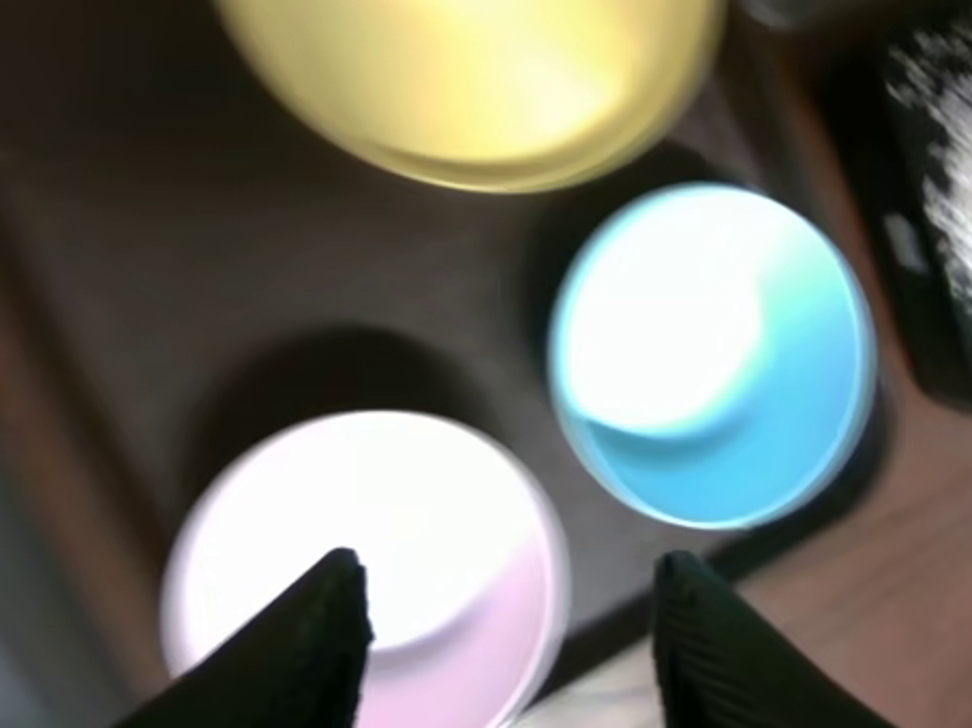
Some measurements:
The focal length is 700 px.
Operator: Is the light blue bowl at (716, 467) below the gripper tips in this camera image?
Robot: No.
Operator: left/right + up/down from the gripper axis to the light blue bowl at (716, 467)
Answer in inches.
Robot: 3.3 in to the right, 3.6 in down.
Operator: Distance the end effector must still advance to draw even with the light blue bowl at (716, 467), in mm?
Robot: 152 mm.
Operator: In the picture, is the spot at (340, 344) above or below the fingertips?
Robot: Above.
